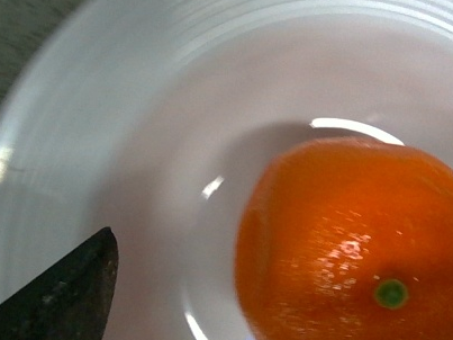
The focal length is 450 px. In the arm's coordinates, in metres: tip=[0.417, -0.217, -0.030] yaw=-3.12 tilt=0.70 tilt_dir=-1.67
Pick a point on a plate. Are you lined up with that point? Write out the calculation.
Plate: at (268, 34)
Going straight down, the gripper lands at: (298, 246)
Gap right in the image ≈ -0.006 m
Gap up in the image ≈ 0.064 m
Image right, in the arm's axes = (cos(yaw), sin(yaw)) = (cos(-3.12), sin(-3.12)) = (-1.000, -0.022)
Image up, in the arm's axes = (-sin(yaw), cos(yaw)) = (0.022, -1.000)
Move = gap right × image right + gap up × image up = -0.006 × (-1.000, -0.022) + 0.064 × (0.022, -1.000) = (0.007, -0.064) m
New position = tip + move = (0.417, -0.217) + (0.007, -0.064) = (0.424, -0.281) m
Distance to move = √(0.007² + (-0.064)²) = 0.064 m
Lined up (within 0.02 m)? 0.064 ≥ 0.02, so no
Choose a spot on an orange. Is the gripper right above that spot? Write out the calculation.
Orange: at (365, 242)
Going straight down, the gripper lands at: (298, 246)
Gap right in the image ≈ 0.016 m
Gap up in the image ≈ 0.001 m
Image right, in the arm's axes = (cos(yaw), sin(yaw)) = (cos(-3.12), sin(-3.12)) = (-1.000, -0.022)
Image up, in the arm's axes = (-sin(yaw), cos(yaw)) = (0.022, -1.000)
Move = gap right × image right + gap up × image up = 0.016 × (-1.000, -0.022) + 0.001 × (0.022, -1.000) = (-0.016, -0.001) m
New position = tip + move = (0.417, -0.217) + (-0.016, -0.001) = (0.401, -0.218) m
Distance to move = √((-0.016)² + (-0.001)²) = 0.016 m
Lined up (within 0.02 m)? 0.016 < 0.02, so yes
